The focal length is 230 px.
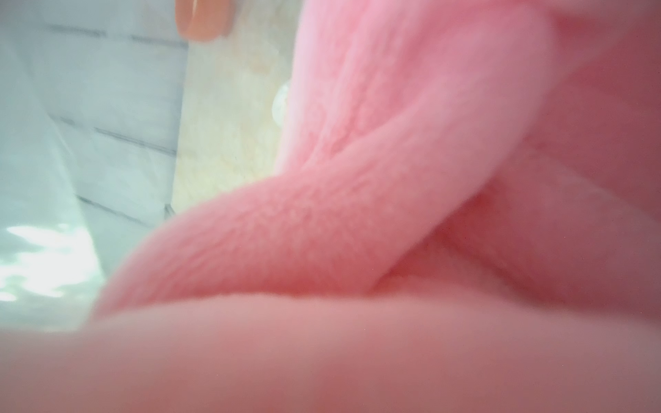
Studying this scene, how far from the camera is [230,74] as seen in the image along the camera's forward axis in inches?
13.31

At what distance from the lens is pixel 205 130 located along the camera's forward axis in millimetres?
394

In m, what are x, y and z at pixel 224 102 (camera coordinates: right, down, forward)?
(-0.156, -0.162, 0.354)

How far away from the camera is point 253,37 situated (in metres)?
0.30

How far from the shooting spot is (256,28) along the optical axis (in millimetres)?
295

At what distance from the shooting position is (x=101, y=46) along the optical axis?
16.93 inches

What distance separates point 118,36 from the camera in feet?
1.36

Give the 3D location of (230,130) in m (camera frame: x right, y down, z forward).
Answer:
(-0.147, -0.122, 0.354)

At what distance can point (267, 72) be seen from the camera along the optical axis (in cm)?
29.1

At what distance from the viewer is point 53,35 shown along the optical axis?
1.494ft

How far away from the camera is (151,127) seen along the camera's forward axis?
1.425 feet
